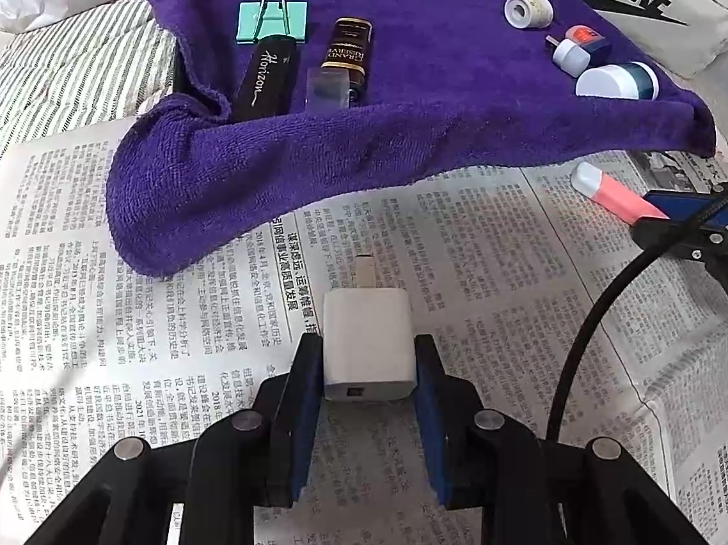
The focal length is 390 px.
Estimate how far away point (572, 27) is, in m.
0.260
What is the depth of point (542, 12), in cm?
25.2
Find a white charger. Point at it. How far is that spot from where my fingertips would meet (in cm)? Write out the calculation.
Where the fingertips would meet: at (365, 348), depth ~ 13.1 cm
White charger: at (366, 320), depth ~ 10.9 cm
Forward = object depth - fingertip depth = 10.9 - 13.1 = -2.2 cm
Right of the fingertips ~ 0.0 cm
Down from the fingertips ~ -1.4 cm
Total distance = sqrt(forward**2 + right**2 + down**2) = sqrt((-2.2)**2 + 0.0**2 + (-1.4)**2) = 2.6 cm
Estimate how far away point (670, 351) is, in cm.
13.7
